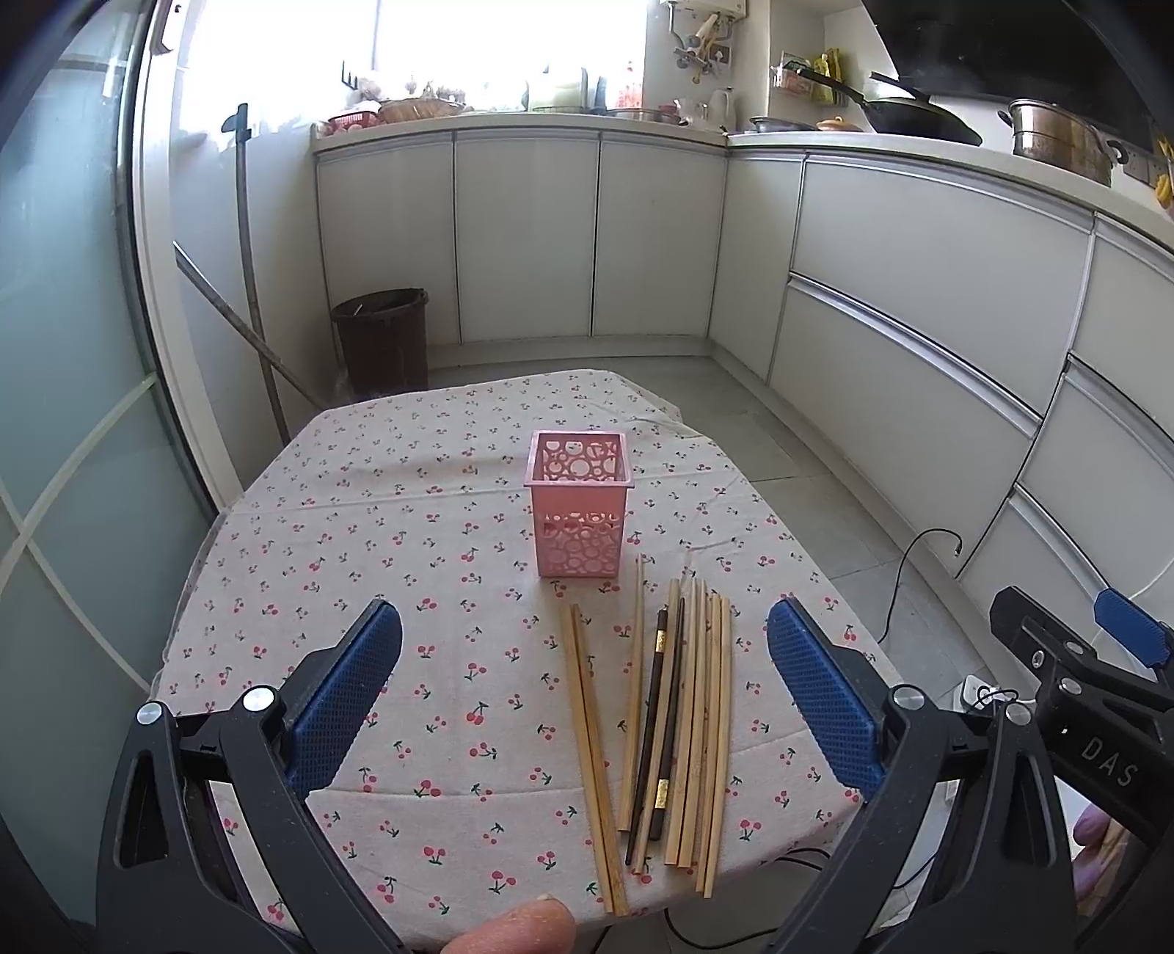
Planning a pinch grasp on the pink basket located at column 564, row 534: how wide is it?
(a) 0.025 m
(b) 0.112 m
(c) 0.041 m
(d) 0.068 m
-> (d)
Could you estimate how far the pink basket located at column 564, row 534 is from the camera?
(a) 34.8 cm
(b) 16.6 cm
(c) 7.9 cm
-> (a)
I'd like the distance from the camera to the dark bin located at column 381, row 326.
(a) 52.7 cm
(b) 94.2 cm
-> (b)
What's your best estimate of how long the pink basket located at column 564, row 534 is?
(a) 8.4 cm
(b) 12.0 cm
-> (b)
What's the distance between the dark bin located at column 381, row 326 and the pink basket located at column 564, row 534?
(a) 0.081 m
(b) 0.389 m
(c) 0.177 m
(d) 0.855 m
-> (d)
